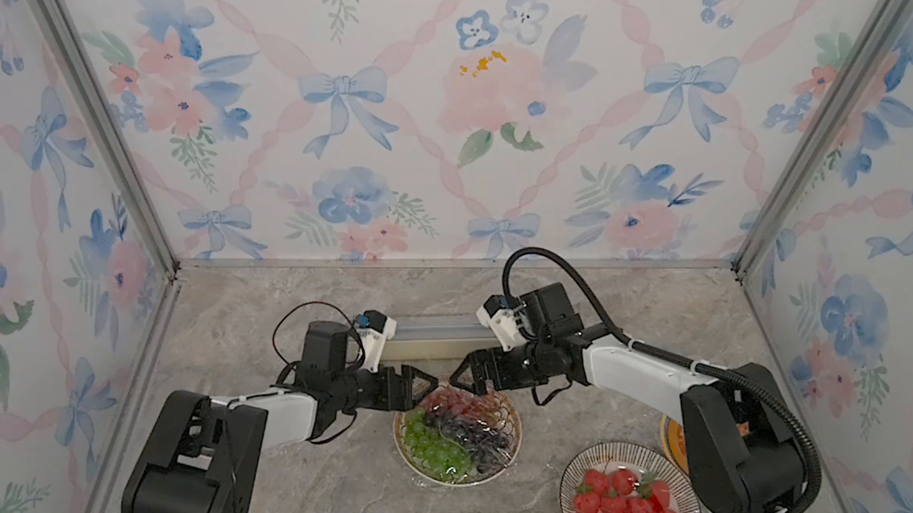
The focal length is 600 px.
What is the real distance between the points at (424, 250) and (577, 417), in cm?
46.5
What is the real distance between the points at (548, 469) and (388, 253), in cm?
55.5
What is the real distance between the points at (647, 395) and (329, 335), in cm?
39.7
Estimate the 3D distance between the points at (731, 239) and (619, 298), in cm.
28.2
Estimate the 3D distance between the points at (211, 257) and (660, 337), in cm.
91.4
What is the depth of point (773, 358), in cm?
114.5
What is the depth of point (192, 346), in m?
1.11
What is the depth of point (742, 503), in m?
0.54
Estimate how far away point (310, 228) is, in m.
1.21
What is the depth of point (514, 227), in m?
1.21
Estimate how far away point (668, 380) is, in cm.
61.7
